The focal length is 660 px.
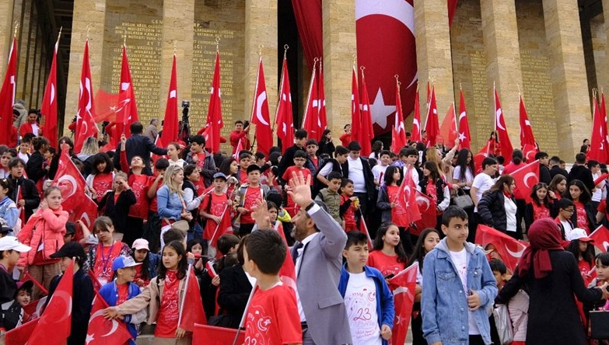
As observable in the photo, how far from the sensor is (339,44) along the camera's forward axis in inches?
823

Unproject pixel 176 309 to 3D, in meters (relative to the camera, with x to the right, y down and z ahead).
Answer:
(-1.19, 1.28, 6.29)

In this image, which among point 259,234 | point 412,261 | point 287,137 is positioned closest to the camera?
point 259,234

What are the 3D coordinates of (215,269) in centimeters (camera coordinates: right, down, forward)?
(-87, 95, 658)

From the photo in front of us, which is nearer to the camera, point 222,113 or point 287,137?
point 287,137

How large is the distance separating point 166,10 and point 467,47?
1221 centimetres

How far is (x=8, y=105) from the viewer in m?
13.5

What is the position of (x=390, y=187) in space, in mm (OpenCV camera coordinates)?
(1340, 236, 10276)

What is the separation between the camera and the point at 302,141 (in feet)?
39.3

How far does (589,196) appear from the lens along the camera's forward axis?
1016cm

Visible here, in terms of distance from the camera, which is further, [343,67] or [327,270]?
[343,67]

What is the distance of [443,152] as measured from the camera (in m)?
15.5

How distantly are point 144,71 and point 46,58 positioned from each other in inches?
477

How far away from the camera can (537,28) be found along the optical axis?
26802 mm

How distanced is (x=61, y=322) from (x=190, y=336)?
116 cm

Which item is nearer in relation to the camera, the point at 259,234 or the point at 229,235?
the point at 259,234

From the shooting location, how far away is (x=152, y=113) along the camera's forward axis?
853 inches

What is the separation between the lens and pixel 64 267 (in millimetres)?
7031

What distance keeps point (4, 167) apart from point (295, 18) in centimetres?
1626

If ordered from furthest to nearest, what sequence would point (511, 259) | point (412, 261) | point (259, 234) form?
point (511, 259)
point (412, 261)
point (259, 234)

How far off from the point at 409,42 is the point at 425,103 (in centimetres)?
310

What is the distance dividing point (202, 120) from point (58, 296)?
16189 mm

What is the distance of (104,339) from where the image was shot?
607 cm
